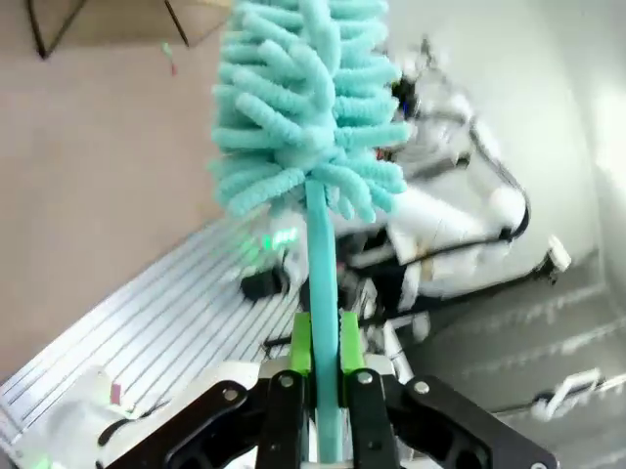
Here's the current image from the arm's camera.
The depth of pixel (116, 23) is 19.8 in.
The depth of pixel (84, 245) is 16.0 in.
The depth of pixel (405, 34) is 123.6 in.
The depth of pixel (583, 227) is 131.1 in.
